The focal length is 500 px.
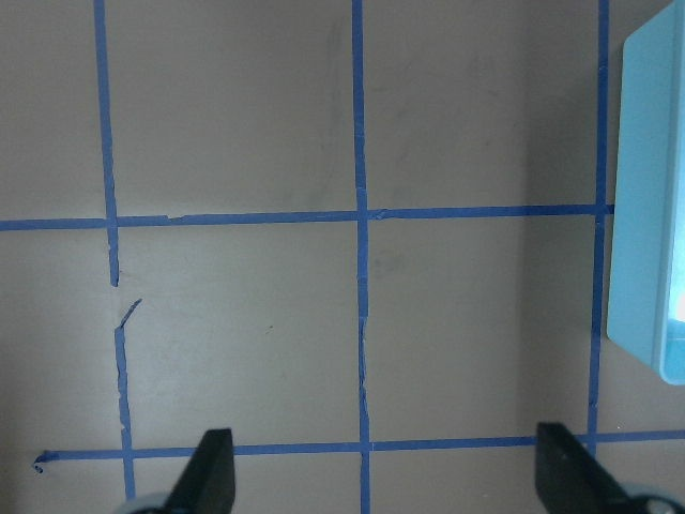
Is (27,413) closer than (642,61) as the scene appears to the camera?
No

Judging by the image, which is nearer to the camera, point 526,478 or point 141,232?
point 141,232

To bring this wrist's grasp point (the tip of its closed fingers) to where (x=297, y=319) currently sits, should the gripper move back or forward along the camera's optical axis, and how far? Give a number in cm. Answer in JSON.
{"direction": "forward", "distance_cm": 34.5}

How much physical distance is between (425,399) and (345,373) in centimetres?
8.8

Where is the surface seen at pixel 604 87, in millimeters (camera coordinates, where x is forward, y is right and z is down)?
(484, 253, -166)

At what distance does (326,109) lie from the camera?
0.482 m

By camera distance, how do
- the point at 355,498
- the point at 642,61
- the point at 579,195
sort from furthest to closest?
the point at 355,498 > the point at 579,195 > the point at 642,61

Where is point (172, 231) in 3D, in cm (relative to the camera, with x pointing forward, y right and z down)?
(49.3, -17.0, -2.5)

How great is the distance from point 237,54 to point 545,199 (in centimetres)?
33.2

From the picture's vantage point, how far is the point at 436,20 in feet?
1.556

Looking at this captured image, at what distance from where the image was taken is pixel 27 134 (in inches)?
18.88

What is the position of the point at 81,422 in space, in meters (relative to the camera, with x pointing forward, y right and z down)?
(0.513, -0.272, 0.171)

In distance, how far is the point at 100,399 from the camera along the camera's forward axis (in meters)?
0.511

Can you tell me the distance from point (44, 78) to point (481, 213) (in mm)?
442

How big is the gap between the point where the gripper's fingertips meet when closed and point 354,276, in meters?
0.343

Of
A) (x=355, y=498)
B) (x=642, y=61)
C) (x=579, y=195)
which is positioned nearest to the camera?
(x=642, y=61)

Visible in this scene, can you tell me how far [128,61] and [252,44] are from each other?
0.119m

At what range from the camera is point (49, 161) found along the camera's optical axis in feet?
1.584

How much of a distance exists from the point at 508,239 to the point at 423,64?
191 millimetres

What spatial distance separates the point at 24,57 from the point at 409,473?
565mm

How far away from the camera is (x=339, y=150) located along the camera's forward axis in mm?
486

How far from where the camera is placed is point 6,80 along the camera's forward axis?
47.3 centimetres

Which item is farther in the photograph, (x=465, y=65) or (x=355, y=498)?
(x=355, y=498)

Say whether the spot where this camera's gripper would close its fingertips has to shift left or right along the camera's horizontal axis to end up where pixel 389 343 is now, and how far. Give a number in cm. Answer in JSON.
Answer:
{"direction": "right", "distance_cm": 3.4}

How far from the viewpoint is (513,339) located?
0.512 metres

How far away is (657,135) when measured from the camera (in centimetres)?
42.2

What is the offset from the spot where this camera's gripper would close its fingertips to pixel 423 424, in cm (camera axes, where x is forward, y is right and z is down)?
(36.0, 7.0, 11.7)
